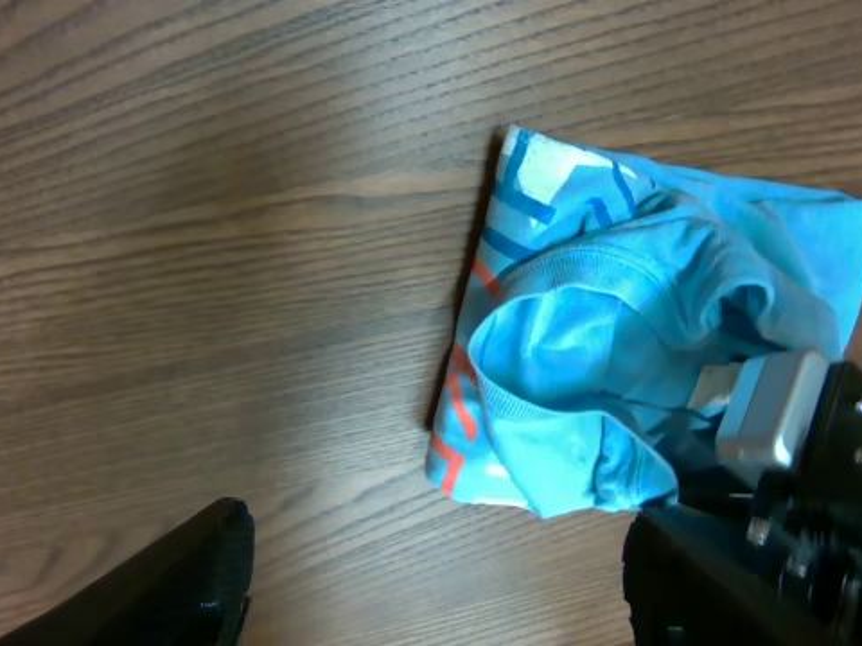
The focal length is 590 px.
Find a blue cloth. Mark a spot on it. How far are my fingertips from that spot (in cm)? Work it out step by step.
Where the fingertips would meet: at (437, 530), depth ≈ 9.5 cm
Blue cloth: at (659, 270), depth ≈ 25.9 cm
Forward = object depth - fingertip depth = 25.9 - 9.5 = 16.4 cm
Right of the fingertips ≈ 9.7 cm
Down from the fingertips ≈ -5.8 cm
Total distance = sqrt(forward^2 + right^2 + down^2) = sqrt(16.4^2 + 9.7^2 + (-5.8)^2) = 19.9 cm
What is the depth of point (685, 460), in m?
0.273
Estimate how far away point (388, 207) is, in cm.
28.8
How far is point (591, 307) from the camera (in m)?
0.267
